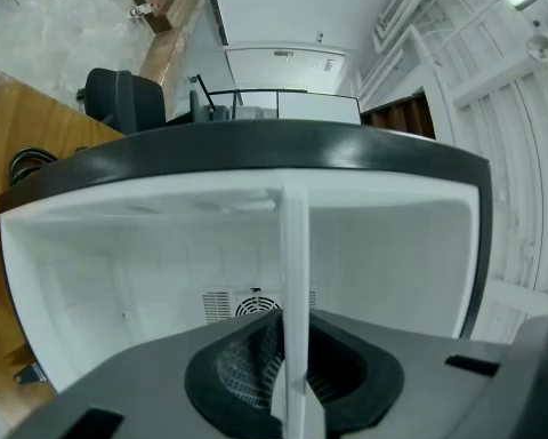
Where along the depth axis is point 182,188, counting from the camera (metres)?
0.076
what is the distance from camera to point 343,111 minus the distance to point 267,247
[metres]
1.233
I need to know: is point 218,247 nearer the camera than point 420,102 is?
yes
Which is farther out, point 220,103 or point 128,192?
point 220,103
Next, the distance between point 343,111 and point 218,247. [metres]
1.835
